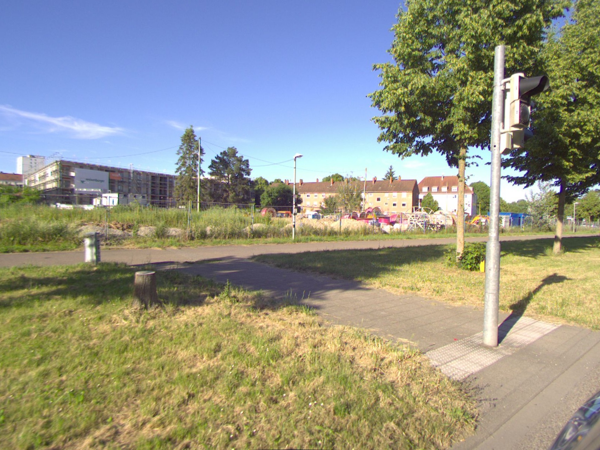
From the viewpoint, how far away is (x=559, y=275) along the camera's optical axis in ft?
34.1

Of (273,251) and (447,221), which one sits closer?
(273,251)

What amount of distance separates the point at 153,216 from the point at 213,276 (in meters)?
15.0

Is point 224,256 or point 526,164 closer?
point 224,256

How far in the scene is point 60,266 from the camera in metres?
8.60

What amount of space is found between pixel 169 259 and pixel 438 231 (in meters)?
26.5

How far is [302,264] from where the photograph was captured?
10.5 m

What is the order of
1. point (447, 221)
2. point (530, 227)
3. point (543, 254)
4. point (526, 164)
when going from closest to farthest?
point (543, 254) < point (526, 164) < point (447, 221) < point (530, 227)

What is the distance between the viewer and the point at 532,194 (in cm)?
5183

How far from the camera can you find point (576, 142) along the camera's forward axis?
16115 millimetres

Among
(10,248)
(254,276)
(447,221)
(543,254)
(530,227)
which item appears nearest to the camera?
(254,276)

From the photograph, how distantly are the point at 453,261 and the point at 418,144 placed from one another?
3.88 meters

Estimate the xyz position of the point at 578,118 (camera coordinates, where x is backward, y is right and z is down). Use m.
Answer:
(-15.22, 11.29, -4.15)

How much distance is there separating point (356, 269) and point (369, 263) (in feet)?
5.98

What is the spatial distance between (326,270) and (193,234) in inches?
387

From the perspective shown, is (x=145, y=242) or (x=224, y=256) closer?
(x=224, y=256)

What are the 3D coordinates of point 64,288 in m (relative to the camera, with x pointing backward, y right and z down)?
(-6.73, -4.29, 1.11)

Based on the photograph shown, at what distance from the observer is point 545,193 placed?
4774cm

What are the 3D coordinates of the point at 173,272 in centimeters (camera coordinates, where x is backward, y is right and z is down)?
(-830, -282, 103)

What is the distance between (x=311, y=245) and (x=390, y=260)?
5233 mm

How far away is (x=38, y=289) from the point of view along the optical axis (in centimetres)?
654

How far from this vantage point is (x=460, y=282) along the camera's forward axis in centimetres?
846

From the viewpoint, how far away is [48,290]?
638 centimetres
